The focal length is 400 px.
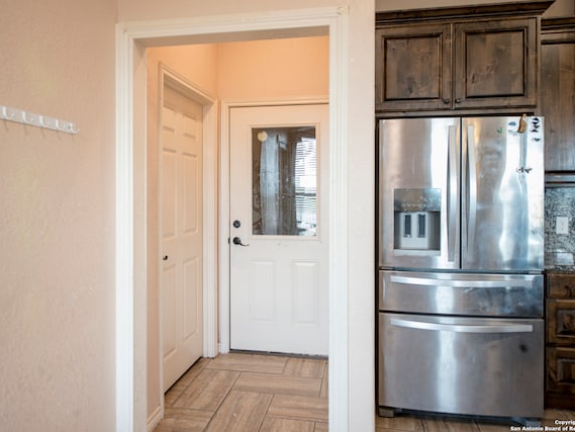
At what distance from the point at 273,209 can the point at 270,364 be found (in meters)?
1.23

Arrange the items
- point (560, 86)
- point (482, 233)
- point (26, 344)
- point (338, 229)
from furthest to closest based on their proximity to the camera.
point (560, 86)
point (482, 233)
point (338, 229)
point (26, 344)

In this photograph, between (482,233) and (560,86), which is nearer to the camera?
(482,233)

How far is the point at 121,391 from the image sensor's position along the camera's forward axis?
1967mm

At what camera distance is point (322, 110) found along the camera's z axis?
3.22 meters

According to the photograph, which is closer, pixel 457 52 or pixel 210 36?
pixel 210 36

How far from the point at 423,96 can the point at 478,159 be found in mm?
475

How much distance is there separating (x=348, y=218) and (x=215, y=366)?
1.89 m

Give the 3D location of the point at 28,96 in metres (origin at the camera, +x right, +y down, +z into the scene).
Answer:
(-0.95, -0.44, 1.43)

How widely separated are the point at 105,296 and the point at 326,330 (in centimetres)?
191

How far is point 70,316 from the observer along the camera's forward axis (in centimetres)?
165

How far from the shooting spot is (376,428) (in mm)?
2298

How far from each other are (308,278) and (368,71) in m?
1.86

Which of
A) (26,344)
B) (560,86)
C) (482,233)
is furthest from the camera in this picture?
(560,86)

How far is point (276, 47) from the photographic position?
3.23 m

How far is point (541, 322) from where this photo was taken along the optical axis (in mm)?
2275

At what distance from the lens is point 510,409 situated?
7.48 feet

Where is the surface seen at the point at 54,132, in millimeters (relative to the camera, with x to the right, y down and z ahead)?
(-921, -331, 1548)

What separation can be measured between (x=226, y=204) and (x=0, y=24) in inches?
84.1

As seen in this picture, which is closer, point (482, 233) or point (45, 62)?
point (45, 62)

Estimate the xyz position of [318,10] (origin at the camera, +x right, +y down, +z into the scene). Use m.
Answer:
(0.14, -0.93, 1.82)

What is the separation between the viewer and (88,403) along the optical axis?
5.78 ft

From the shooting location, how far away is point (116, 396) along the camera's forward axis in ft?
6.45
